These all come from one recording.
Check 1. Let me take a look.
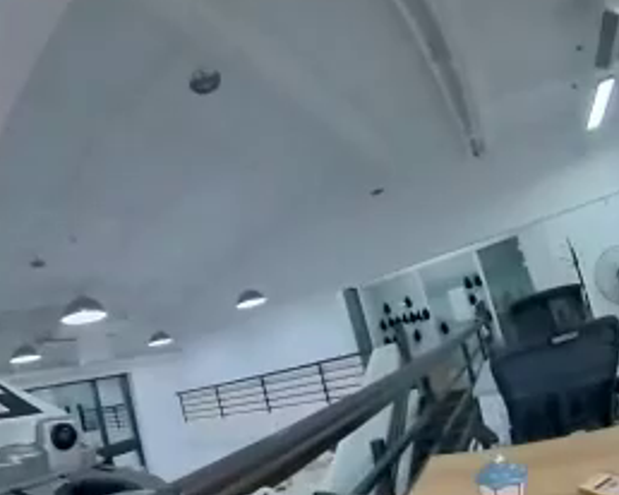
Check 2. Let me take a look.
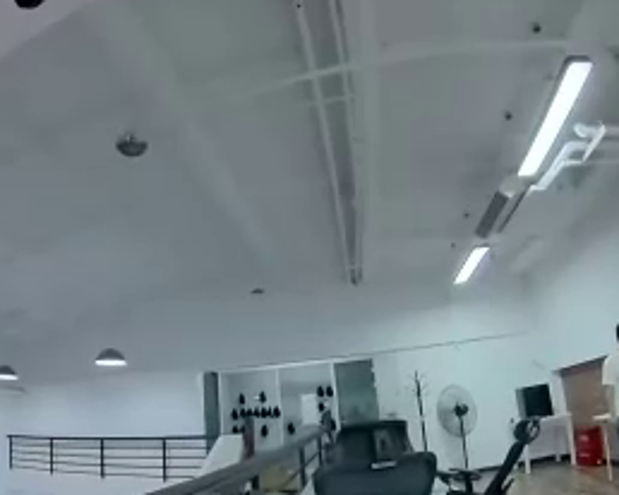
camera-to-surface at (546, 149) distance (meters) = 2.54
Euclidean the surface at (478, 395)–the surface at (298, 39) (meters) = 4.90
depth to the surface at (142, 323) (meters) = 5.48
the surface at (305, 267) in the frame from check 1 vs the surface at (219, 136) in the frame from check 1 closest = surface at (219, 136) in the frame from check 1
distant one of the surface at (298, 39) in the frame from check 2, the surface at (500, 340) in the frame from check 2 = surface at (500, 340) in the frame from check 2
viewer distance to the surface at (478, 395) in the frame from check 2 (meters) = 4.77
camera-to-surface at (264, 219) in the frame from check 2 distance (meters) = 4.06
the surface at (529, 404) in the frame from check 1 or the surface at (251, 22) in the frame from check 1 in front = surface at (529, 404) in the frame from check 1
